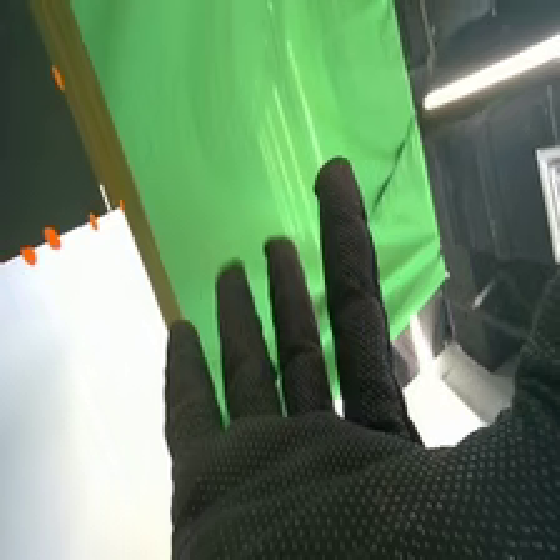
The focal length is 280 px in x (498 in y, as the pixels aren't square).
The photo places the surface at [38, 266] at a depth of two hundred thirty-nine millimetres.
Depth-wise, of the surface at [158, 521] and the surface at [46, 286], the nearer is the surface at [46, 286].
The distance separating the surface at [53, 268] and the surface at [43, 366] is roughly sixty-four millimetres.
